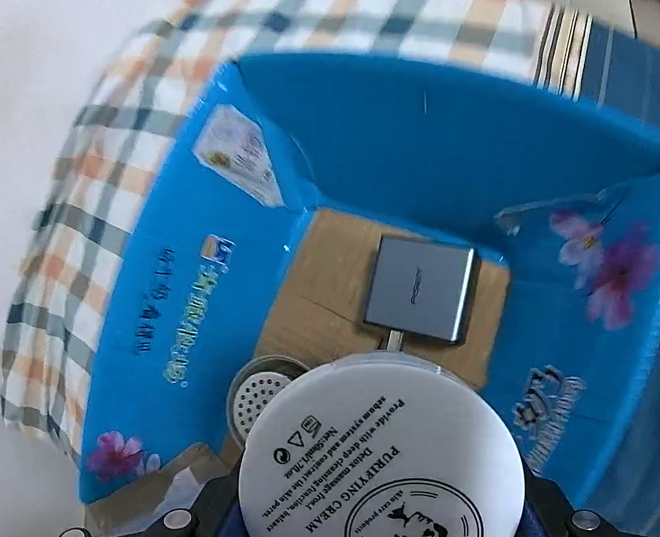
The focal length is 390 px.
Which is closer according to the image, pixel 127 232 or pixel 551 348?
pixel 551 348

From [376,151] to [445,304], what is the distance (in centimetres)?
9.4

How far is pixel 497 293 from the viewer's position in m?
0.217

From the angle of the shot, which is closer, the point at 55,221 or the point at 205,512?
the point at 205,512

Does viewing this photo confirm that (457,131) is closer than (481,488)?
No

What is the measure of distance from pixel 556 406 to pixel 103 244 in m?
0.472

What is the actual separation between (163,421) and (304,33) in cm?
37.5

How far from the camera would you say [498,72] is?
0.832 ft

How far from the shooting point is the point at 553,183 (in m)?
0.157

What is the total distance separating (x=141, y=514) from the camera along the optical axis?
0.220 meters

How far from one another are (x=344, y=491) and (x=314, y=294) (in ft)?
0.658

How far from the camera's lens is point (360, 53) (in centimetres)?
16.9

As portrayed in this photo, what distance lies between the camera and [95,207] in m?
0.428

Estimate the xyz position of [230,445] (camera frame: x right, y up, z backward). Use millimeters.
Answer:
(-82, -135, -276)

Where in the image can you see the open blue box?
[446,121]

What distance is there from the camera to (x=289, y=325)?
27.6 centimetres

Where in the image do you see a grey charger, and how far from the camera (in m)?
[418,287], 0.209 m

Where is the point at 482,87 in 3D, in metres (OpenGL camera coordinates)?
(0.061, 0.080, -0.144)

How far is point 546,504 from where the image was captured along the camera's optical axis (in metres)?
0.067
